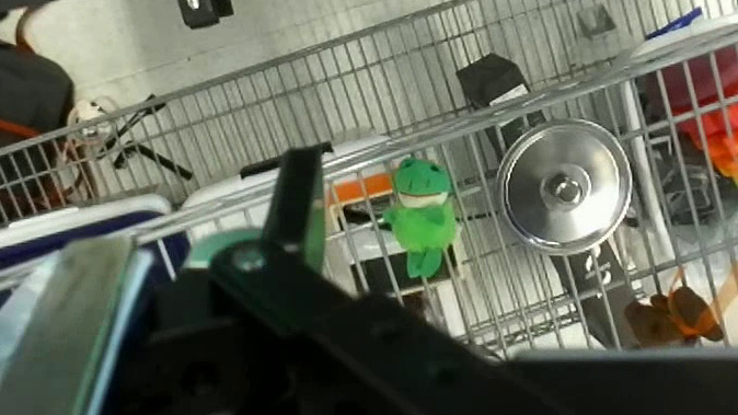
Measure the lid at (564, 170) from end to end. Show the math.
True size ~ 9.4 cm
Opposite edges: (564, 120), (564, 253)
Apparent size = 253 - 120 = 133 px
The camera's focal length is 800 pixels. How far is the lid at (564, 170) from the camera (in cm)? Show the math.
Depth = focal length * true size / apparent size = 800 * 9.4 / 133 = 56.5 cm
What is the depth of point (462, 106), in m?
1.235
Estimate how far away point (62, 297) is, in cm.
10.2
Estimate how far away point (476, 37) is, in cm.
124.1
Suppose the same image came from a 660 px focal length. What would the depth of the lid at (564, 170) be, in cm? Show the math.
Depth = focal length * true size / apparent size = 660 * 9.4 / 133 = 46.6 cm
